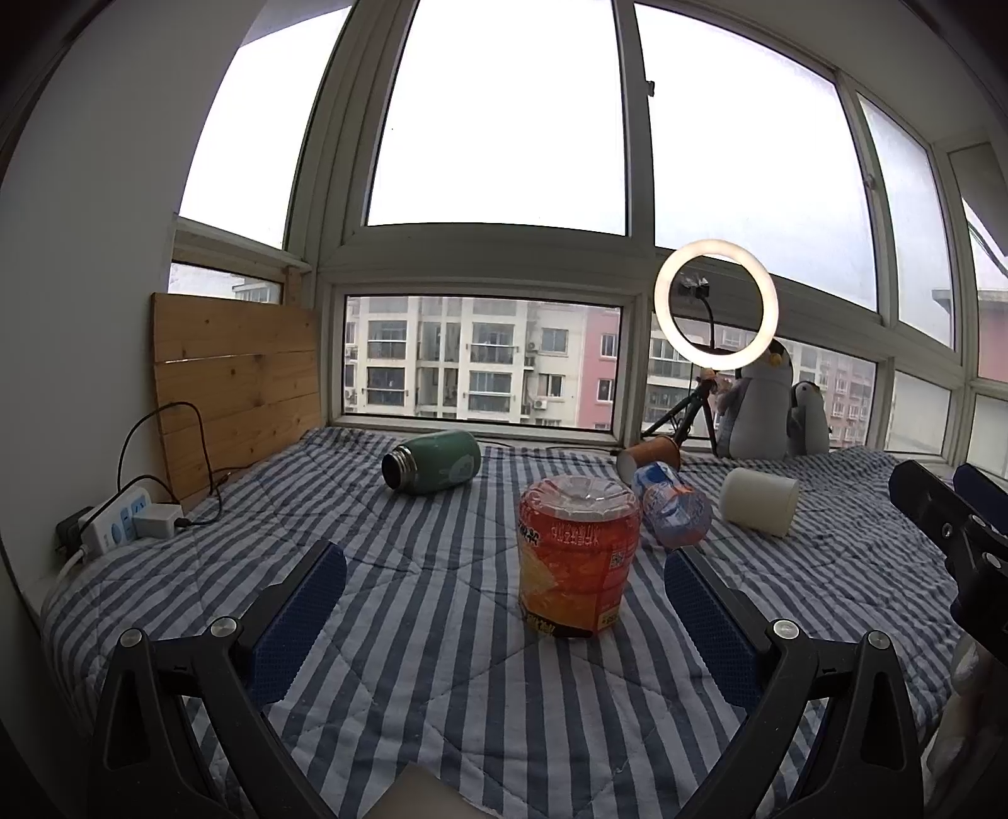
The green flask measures 7.6 cm across.
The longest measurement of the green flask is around 13.7 cm.
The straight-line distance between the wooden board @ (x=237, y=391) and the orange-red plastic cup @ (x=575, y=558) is 57.5 cm.
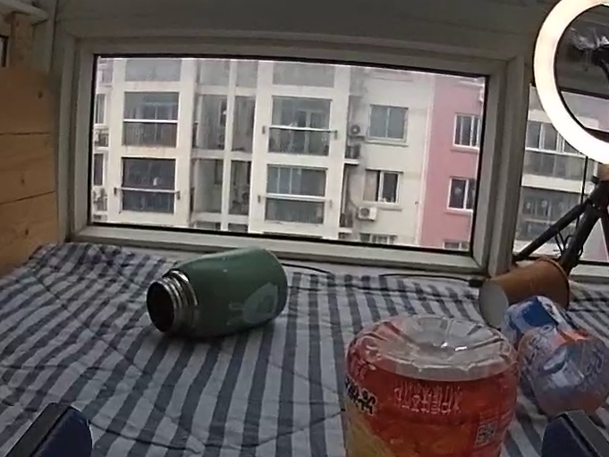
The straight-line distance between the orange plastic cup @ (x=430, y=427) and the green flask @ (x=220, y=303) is 28.8 cm.
